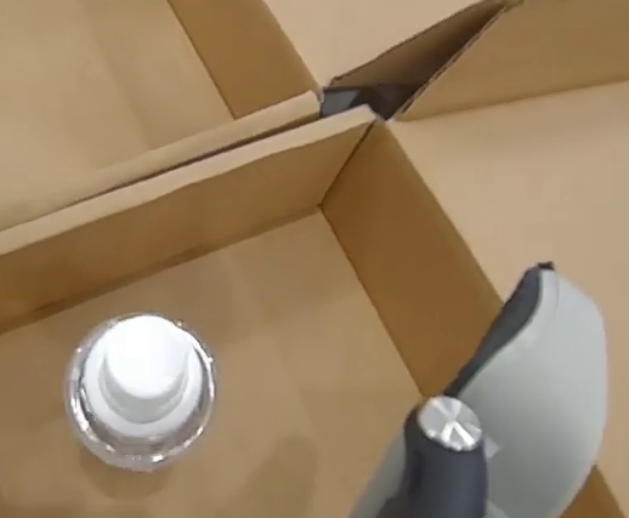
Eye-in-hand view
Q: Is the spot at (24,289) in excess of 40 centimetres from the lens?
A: Nope
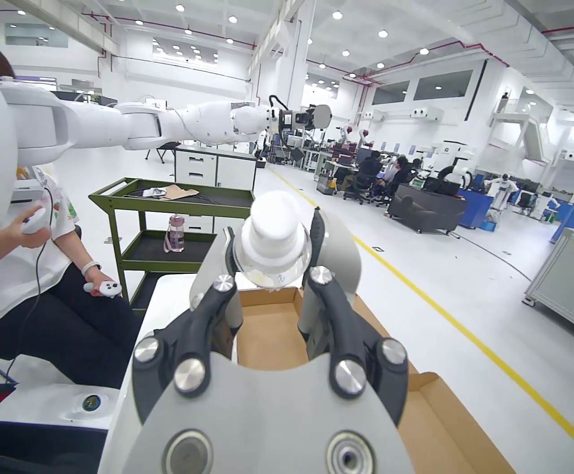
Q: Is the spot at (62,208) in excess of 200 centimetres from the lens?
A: Nope
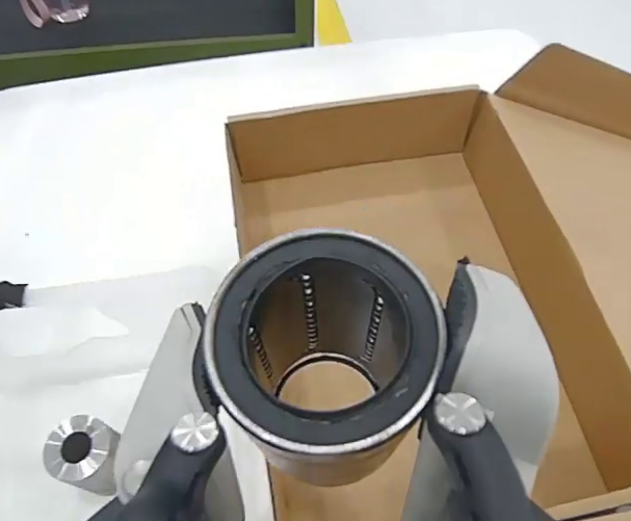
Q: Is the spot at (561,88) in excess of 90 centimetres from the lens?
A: Nope
